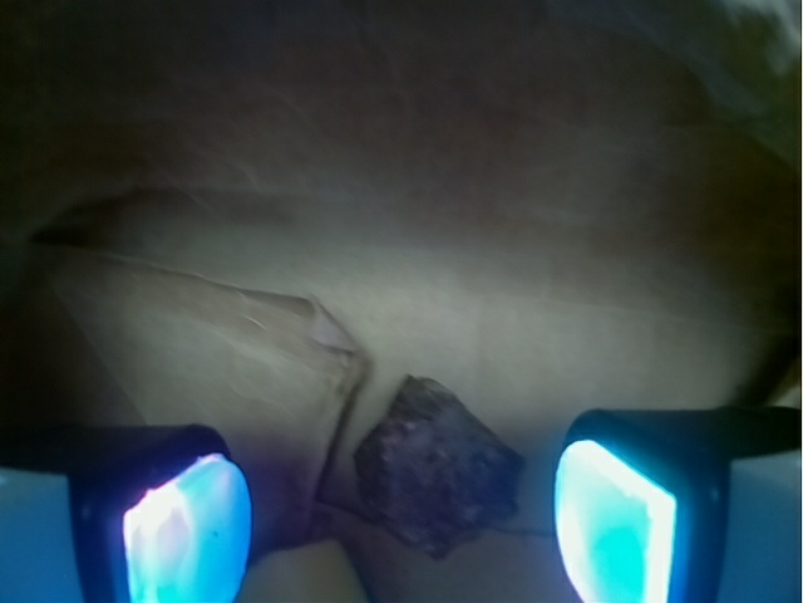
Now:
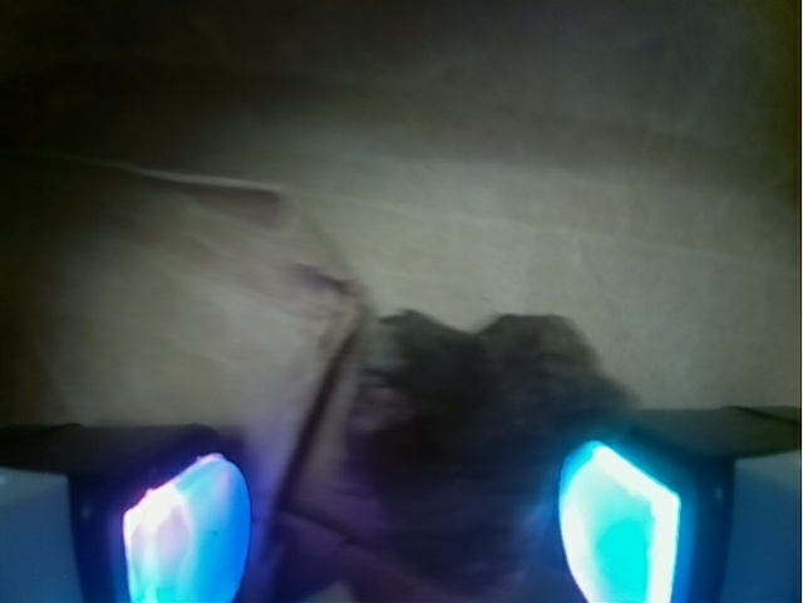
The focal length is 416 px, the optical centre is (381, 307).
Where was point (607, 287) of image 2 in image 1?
[537, 340]
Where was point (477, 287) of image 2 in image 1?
[445, 343]
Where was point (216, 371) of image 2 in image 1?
[265, 410]
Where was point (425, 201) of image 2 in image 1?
[408, 283]
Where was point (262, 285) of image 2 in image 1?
[296, 349]
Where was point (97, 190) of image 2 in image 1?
[169, 281]
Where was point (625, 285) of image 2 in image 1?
[549, 338]
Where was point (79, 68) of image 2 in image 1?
[150, 191]
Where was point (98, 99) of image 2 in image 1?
[165, 213]
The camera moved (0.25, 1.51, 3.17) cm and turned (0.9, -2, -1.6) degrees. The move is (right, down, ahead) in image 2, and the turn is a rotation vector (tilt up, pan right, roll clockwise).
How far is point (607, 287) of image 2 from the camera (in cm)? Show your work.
In image 1: (537, 340)
Lens distortion: small
With the camera's turn undone = (537, 340) rotated by (-0.9, 2, 1.6) degrees = (553, 352)
Disparity in y = 352 - 287 = 65 px
Pixels from centre = 352 - 307 = 45 px
Depth = (focal length * move down - pixels from centre * move ahead) / disparity = (416 * 1.51 - 45 * 3.17) / 65 = (628.16 - 142.65) / 65 = 485.51 / 65 = 7.5 cm
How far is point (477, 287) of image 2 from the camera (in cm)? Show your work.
In image 1: (445, 343)
Lens distortion: small
With the camera's turn undone = (445, 343) rotated by (-0.9, 2, 1.6) degrees = (459, 352)
Disparity in y = 352 - 287 = 65 px
Pixels from centre = 352 - 307 = 45 px
Depth = (focal length * move down - pixels from centre * move ahead) / disparity = (416 * 1.51 - 45 * 3.17) / 65 = (628.16 - 142.65) / 65 = 485.51 / 65 = 7.5 cm
